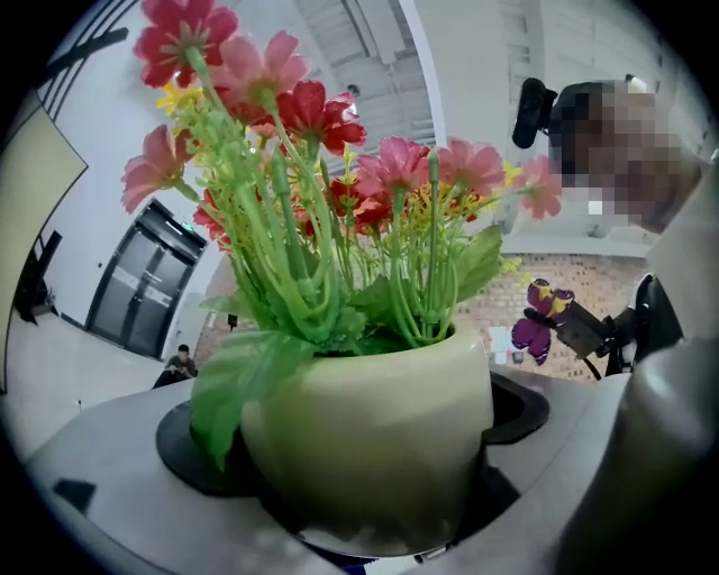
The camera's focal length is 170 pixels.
Question: The spot at column 506, row 350 is how far from the camera? Report lengths in feet. Round it.
Answer: ~4 ft

Question: Given 2 ft, is the spot at column 466, row 319 nearer the camera than that? (Y/N)
Answer: N

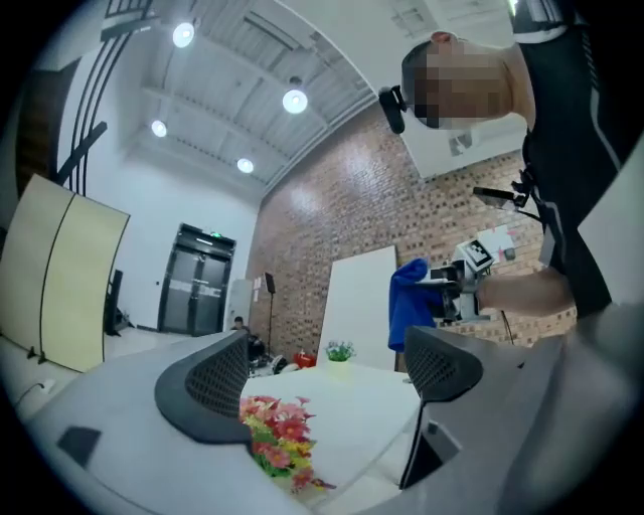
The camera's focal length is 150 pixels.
Question: The spot at column 464, row 224 is how far from the camera? Report lengths in feet. Round it.
Answer: ~4 ft

Question: Given 4 ft, is the spot at column 239, row 321 nearer the camera than that? (Y/N)
Answer: N

